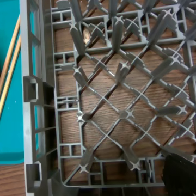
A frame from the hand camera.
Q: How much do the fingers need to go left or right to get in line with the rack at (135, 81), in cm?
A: right by 8.6 cm
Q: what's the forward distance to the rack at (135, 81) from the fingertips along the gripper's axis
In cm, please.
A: 18.8 cm
